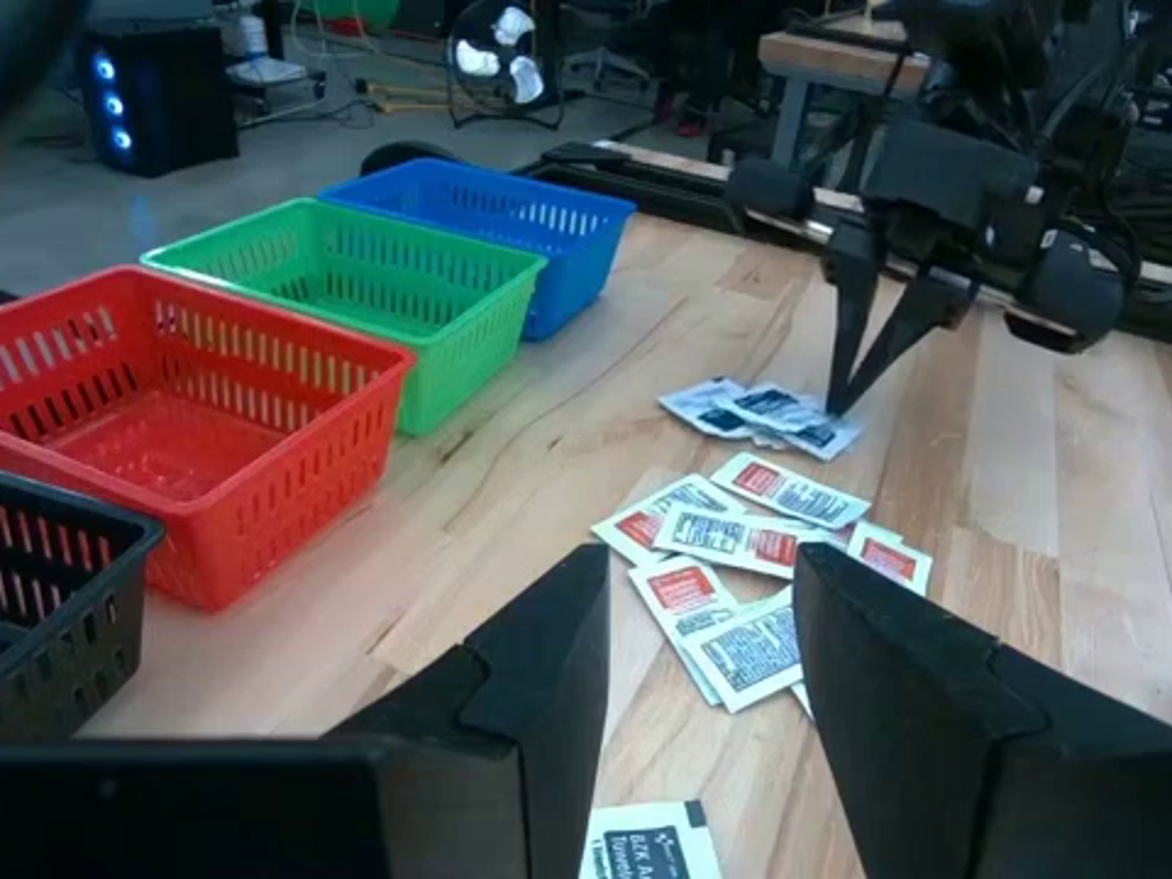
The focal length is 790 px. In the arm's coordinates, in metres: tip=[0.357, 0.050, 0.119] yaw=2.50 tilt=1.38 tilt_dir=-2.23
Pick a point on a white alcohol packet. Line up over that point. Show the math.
White alcohol packet: at (687, 596)
Going straight down, the gripper lands: below the picture
Error right in the picture ≈ 0.017 m
Error up in the picture ≈ 0.135 m
Picture right, in the arm's axes = (cos(yaw), sin(yaw)) = (cos(2.50), sin(2.50)) = (-0.801, 0.598)
Picture up, in the arm's axes = (-sin(yaw), cos(yaw)) = (-0.598, -0.801)
Move = error right × picture right + error up × picture up = 0.017 × (-0.801, 0.598) + 0.135 × (-0.598, -0.801) = (-0.094, -0.098) m
Goal = tip + move = (0.357, 0.050) + (-0.094, -0.098) = (0.263, -0.048) m
Length of the move = √((-0.094)² + (-0.098)²) = 0.136 m
Lined up before moving (within 0.02 m)? 0.136 ≥ 0.02, so no
